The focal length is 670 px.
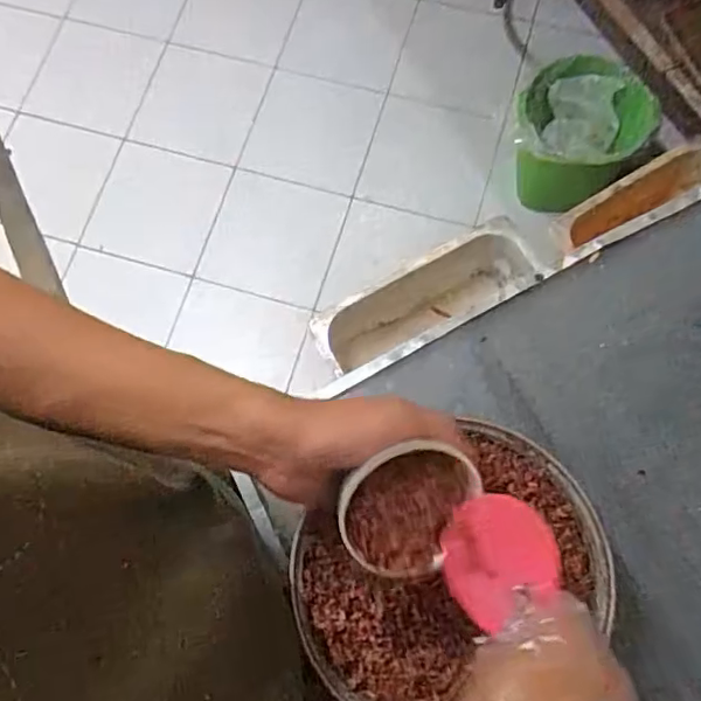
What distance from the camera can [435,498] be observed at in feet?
1.412

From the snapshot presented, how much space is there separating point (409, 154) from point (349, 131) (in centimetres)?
17.3

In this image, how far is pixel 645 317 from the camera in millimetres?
686

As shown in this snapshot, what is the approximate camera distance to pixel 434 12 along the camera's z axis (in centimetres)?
186.4

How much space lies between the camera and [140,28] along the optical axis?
6.248 ft

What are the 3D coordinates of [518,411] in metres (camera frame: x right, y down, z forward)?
(0.164, 0.060, 0.657)

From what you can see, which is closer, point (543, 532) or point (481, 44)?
point (543, 532)

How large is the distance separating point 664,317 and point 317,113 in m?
1.337

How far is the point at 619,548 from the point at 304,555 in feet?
1.034

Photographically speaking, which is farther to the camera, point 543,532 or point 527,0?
point 527,0

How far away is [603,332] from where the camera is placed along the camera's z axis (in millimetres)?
679

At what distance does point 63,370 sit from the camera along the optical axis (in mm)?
373

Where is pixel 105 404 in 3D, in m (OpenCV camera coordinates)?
(-0.139, 0.031, 0.382)

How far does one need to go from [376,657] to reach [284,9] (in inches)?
71.68

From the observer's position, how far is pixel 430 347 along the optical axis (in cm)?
67.9

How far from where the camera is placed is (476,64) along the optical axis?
1.901m

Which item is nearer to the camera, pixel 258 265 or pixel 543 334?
pixel 543 334

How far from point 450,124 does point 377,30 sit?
35.6cm

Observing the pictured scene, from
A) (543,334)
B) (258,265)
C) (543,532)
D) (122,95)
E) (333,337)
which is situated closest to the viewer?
(543,532)

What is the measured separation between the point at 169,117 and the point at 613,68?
1.093 m

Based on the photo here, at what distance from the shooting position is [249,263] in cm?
164.6

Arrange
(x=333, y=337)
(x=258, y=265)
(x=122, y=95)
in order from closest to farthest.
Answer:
(x=333, y=337), (x=258, y=265), (x=122, y=95)

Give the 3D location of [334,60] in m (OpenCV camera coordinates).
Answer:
(-0.042, -0.782, 1.810)
